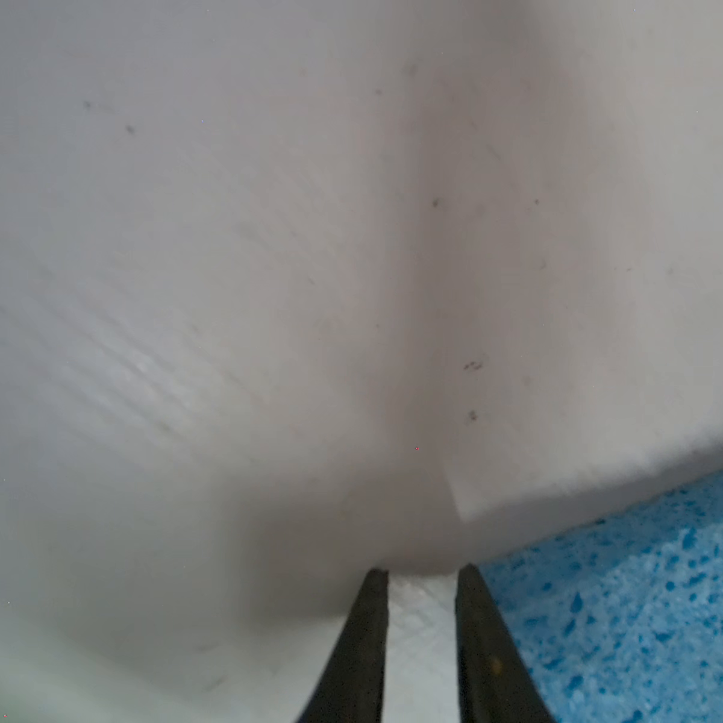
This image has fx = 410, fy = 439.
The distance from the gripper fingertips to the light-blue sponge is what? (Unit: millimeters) 66 mm.
